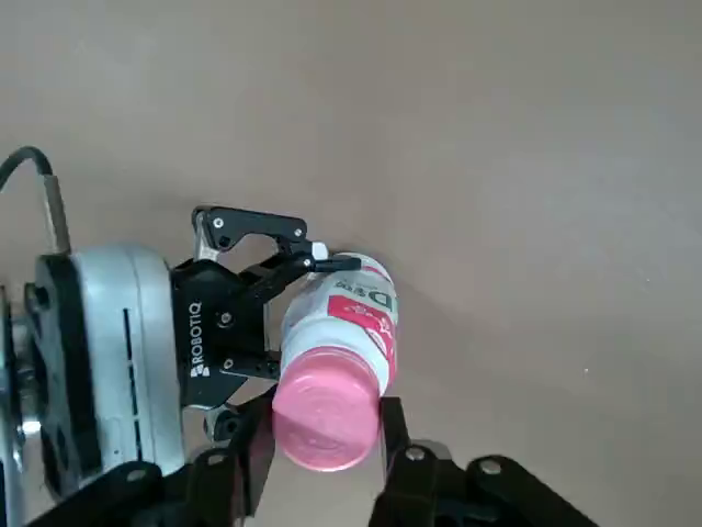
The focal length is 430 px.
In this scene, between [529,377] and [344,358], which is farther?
[529,377]

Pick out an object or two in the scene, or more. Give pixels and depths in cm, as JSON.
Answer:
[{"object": "round pink plastic cap", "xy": [325, 408], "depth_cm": 14.5}]

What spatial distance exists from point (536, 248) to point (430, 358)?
0.399ft

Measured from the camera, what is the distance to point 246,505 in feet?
0.371

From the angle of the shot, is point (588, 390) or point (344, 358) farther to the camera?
point (588, 390)

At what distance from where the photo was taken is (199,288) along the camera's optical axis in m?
0.210

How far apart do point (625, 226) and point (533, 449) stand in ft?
0.648

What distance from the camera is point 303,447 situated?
0.475 feet

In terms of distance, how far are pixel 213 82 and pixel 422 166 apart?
174 millimetres

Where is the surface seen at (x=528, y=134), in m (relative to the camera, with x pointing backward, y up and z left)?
(-0.319, 0.099, -0.133)

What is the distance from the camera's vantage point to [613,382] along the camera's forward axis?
346mm

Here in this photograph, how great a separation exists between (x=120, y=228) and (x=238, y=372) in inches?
7.77

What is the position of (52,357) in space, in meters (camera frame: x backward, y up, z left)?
(-0.121, -0.026, 0.086)

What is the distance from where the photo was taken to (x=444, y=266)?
1.106 ft

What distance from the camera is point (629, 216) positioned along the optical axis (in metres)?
0.324

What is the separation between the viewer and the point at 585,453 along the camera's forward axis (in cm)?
35.6

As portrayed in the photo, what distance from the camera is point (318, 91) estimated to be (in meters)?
0.323

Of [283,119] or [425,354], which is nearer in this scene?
[283,119]
